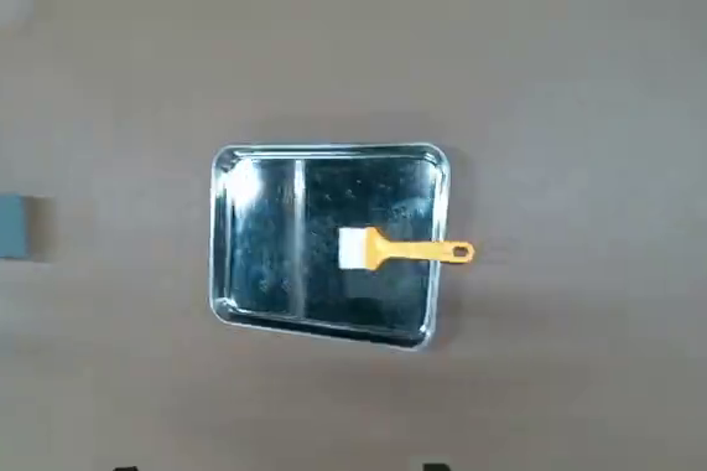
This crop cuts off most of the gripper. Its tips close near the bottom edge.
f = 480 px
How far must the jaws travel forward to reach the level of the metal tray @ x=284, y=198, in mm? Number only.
402
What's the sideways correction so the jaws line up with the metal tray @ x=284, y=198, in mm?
left: 25
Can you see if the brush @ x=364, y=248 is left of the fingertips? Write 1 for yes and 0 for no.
0
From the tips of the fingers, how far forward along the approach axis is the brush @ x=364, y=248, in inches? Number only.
14.2
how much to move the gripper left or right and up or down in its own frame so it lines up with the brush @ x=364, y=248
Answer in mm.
right: 62 / up: 67
